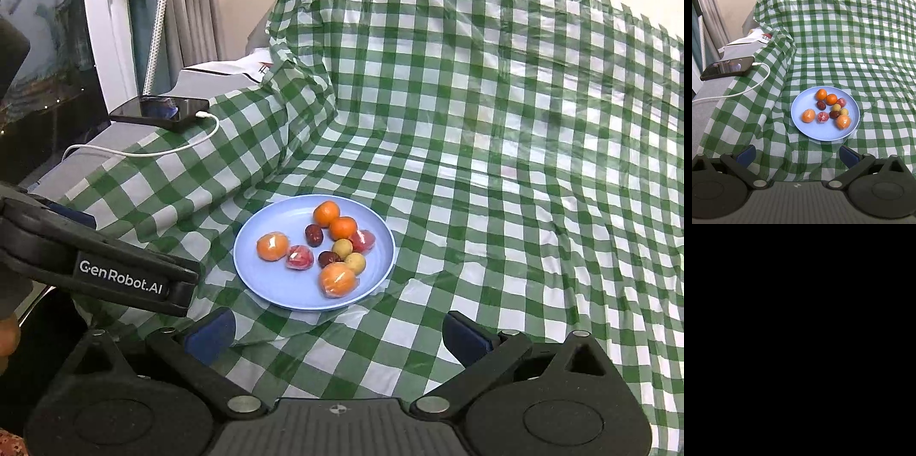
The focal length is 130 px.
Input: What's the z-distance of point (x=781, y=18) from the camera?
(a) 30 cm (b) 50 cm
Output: b
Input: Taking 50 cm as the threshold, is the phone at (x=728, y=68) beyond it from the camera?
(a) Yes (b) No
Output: b
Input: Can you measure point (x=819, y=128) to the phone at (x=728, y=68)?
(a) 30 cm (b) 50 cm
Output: a
